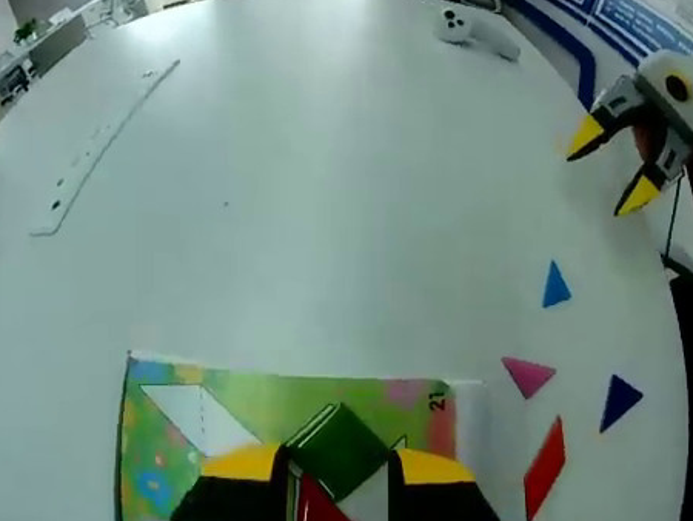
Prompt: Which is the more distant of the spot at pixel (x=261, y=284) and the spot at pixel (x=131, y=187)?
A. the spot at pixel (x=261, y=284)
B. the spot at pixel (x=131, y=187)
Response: B. the spot at pixel (x=131, y=187)

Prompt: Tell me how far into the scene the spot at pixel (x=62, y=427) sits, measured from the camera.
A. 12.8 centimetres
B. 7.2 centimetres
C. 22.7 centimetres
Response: A. 12.8 centimetres

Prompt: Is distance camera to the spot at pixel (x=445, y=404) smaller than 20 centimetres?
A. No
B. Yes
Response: B. Yes

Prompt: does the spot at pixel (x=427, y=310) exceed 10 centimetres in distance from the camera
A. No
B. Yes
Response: B. Yes

